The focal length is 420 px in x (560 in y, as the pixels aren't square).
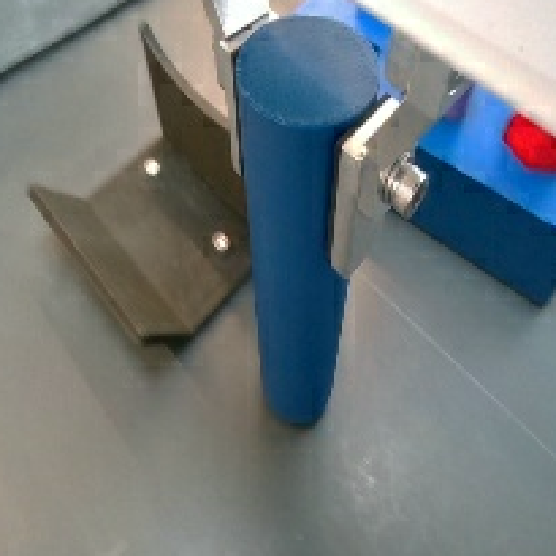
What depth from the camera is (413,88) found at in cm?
9.8

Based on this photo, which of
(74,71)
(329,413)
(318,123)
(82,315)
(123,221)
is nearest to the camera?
(318,123)

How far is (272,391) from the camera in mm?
216

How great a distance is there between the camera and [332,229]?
13.3cm

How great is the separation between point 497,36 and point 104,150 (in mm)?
319

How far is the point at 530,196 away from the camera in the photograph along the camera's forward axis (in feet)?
0.792

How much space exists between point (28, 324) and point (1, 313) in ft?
0.067

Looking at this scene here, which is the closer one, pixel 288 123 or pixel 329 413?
pixel 288 123

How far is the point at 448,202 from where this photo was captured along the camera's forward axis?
26.9 cm

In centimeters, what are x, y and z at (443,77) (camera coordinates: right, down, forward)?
(3.6, -3.3, 9.1)

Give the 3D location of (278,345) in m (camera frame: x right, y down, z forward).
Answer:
(0.000, 0.022, 0.181)

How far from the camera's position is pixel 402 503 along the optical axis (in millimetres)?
217

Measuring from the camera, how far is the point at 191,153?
0.995ft

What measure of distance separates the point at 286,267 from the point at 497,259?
185 mm

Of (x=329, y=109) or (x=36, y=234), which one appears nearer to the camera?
(x=329, y=109)

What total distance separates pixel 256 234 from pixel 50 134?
0.900 feet

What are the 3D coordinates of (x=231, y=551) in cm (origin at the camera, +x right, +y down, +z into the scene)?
(-2.3, 10.2, 20.8)

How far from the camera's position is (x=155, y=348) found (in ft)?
0.845

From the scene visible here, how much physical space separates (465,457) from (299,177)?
0.565ft

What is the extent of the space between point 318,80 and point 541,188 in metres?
0.192

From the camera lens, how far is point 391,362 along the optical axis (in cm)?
25.2

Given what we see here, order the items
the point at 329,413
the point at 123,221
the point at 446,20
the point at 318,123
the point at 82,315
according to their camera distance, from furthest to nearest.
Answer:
the point at 123,221, the point at 82,315, the point at 329,413, the point at 318,123, the point at 446,20

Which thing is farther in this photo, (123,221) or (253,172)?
(123,221)
